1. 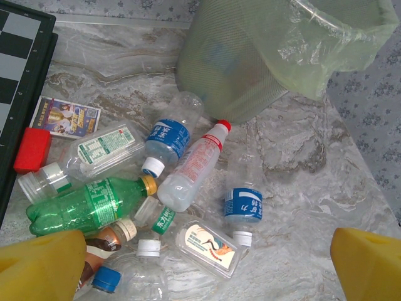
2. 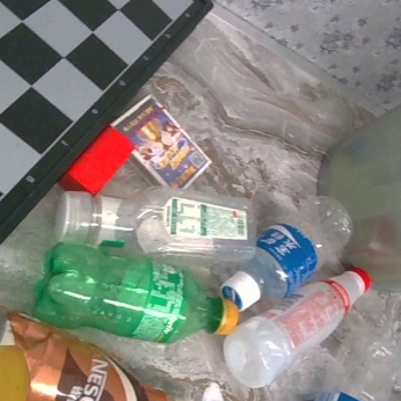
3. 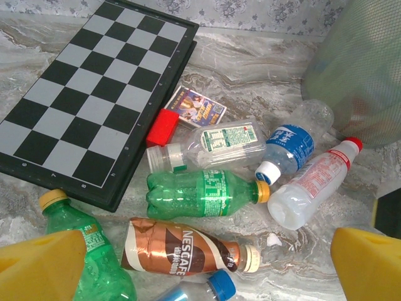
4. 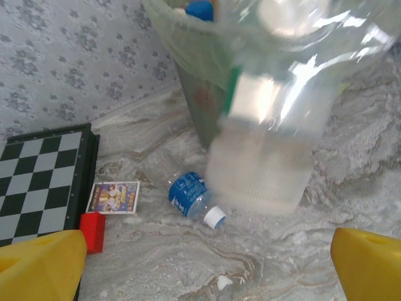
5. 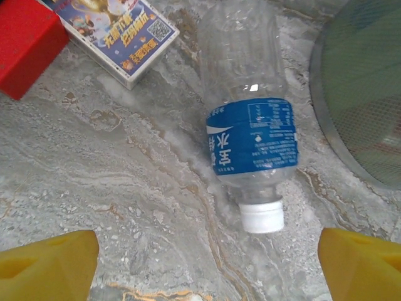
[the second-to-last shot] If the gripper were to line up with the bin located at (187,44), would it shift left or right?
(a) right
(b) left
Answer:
(b)
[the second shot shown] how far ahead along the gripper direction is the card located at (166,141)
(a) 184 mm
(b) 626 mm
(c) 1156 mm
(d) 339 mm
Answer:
(d)
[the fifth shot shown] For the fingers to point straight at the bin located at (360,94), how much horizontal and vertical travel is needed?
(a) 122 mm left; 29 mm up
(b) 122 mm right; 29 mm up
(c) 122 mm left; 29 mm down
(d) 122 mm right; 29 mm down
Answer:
(b)
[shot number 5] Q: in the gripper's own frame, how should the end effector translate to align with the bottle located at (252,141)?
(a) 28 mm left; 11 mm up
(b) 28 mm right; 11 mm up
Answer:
(b)
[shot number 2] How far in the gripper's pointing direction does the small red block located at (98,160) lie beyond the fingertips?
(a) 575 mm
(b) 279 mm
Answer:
(b)
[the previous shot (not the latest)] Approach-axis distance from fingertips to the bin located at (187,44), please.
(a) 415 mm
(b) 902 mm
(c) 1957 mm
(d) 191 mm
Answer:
(d)
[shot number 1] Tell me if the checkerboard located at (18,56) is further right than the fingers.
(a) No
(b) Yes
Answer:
(a)
